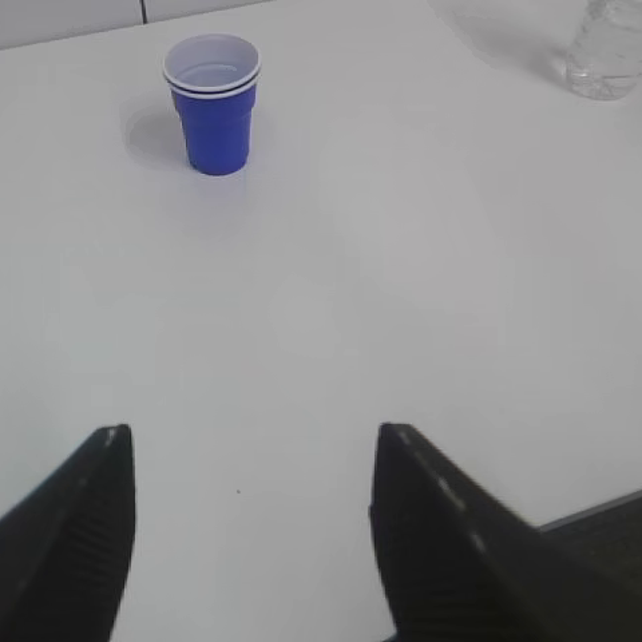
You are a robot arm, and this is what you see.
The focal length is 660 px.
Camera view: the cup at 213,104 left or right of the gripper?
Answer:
Left.
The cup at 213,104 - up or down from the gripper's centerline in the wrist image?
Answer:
Up.
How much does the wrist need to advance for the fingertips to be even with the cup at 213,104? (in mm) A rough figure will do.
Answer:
386mm.
